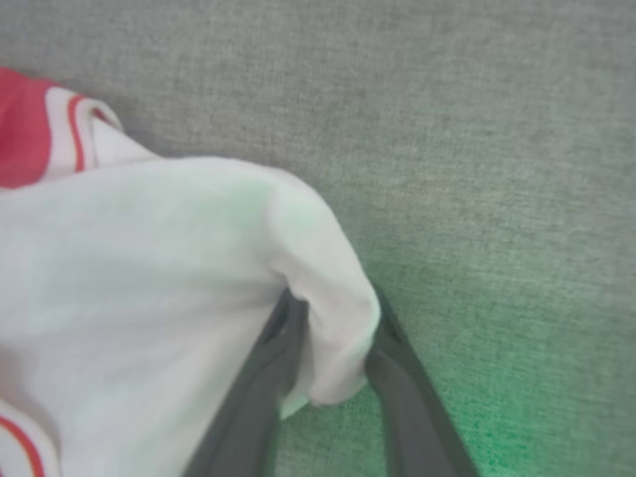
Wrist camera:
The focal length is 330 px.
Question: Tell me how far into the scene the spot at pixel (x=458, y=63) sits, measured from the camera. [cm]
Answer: 8

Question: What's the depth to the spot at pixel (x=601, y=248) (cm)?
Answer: 8

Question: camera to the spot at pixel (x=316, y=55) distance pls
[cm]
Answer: 9

